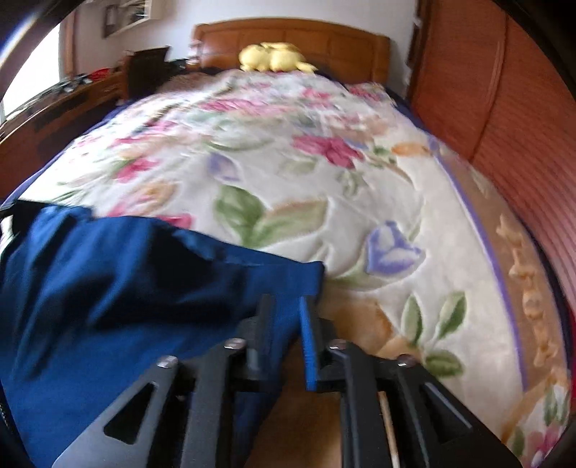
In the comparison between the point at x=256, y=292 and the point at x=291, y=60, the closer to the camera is the point at x=256, y=292.
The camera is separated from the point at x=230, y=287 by 19 cm.
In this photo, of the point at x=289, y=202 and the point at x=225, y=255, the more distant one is the point at x=289, y=202.
